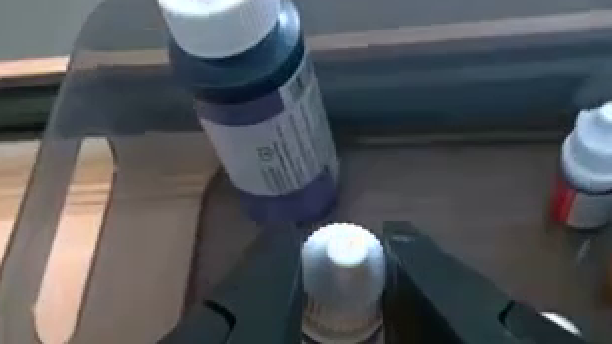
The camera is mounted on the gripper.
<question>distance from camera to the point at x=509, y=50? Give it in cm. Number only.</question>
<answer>22</answer>
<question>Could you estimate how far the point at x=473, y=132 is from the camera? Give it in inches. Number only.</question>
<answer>9</answer>
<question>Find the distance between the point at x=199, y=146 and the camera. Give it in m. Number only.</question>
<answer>0.24</answer>
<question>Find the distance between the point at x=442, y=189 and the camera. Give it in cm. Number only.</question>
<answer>21</answer>
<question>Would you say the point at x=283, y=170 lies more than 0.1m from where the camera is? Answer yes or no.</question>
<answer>yes</answer>
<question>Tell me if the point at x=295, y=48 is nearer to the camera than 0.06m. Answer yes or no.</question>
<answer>no</answer>
